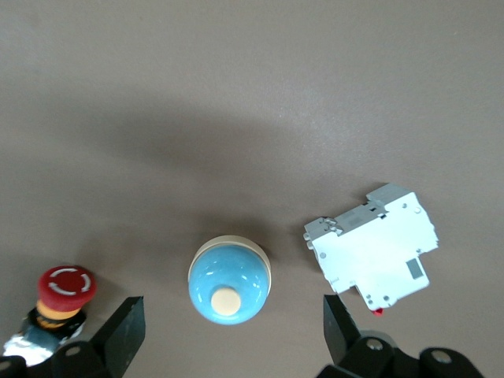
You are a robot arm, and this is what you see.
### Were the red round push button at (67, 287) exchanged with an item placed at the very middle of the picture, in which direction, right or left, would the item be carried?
left

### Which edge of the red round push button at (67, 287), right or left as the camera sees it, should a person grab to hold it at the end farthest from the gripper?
left

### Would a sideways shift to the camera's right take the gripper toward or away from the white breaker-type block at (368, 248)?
toward

